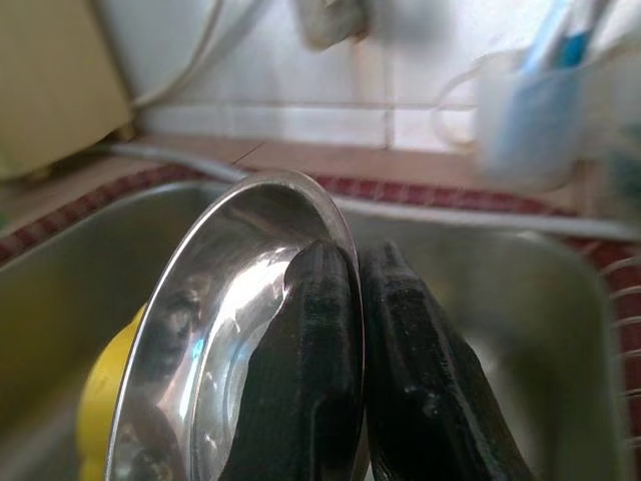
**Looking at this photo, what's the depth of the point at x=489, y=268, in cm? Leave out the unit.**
26.9

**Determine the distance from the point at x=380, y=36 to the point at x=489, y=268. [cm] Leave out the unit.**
19.5

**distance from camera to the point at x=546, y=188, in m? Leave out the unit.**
0.259

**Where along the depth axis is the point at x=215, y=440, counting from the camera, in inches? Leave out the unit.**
6.7

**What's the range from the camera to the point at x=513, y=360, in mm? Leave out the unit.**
285

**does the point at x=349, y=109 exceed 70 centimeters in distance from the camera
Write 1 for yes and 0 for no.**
0

